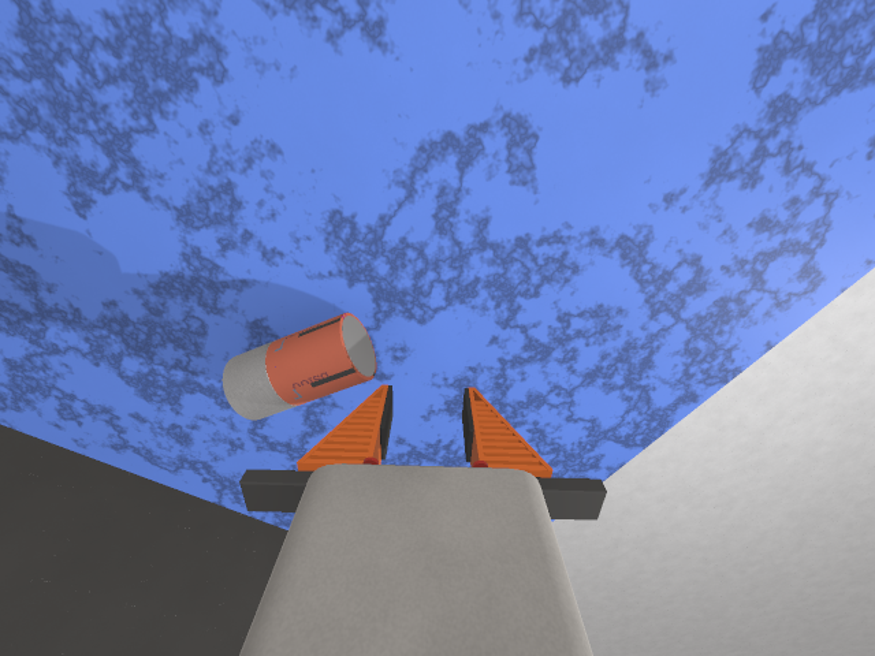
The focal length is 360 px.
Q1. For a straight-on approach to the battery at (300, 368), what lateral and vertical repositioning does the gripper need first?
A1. 0.05 m to the left, 0.02 m up

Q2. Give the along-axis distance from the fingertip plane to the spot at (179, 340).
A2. about 0.03 m

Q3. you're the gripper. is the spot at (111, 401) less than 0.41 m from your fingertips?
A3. yes

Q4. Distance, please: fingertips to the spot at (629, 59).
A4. about 0.15 m

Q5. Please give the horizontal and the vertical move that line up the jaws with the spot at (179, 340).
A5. 0.13 m to the left, 0.02 m up

